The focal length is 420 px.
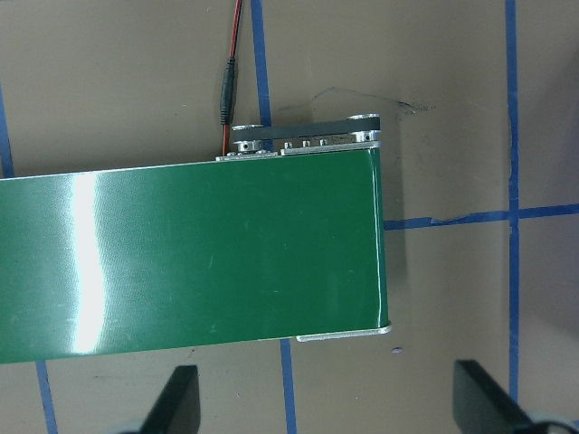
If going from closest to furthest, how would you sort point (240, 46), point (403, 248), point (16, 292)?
point (16, 292)
point (240, 46)
point (403, 248)

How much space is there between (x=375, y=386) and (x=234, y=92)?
1.082 ft

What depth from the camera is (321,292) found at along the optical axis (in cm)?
35.3

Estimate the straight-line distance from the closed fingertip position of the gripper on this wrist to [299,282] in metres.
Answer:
0.192

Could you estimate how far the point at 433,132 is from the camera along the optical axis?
40.5 centimetres

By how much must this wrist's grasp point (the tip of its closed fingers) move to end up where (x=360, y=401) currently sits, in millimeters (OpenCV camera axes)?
(58, 137, 280)

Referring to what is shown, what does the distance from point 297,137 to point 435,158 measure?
151 millimetres

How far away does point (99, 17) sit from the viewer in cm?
37.5

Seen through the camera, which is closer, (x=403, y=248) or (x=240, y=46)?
(x=240, y=46)

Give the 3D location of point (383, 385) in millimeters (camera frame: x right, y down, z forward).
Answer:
(92, 180, 438)

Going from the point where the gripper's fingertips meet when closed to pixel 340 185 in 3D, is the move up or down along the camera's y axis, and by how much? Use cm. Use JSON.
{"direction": "up", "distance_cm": 8.3}

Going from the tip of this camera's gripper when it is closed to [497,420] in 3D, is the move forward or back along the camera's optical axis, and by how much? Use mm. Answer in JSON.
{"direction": "back", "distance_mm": 45}

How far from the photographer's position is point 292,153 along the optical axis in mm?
337

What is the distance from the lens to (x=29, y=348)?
0.347m

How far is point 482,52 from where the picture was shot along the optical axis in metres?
0.398

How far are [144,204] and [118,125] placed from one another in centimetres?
10.0

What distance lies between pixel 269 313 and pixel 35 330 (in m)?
0.194

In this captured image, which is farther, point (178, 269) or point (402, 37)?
point (402, 37)

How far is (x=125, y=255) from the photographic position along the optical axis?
34.3 centimetres

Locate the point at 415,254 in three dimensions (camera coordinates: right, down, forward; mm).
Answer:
(121, 41, 421)

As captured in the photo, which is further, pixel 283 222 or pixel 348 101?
pixel 348 101

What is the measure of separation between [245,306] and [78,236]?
0.485 ft

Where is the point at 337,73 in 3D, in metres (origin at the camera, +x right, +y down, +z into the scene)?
(0.040, -0.132, 0.393)

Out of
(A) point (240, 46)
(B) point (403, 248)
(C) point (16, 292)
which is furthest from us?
(B) point (403, 248)

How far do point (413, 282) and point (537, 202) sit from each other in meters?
0.148

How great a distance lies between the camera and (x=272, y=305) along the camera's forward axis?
352mm

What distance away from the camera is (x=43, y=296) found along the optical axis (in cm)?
34.3
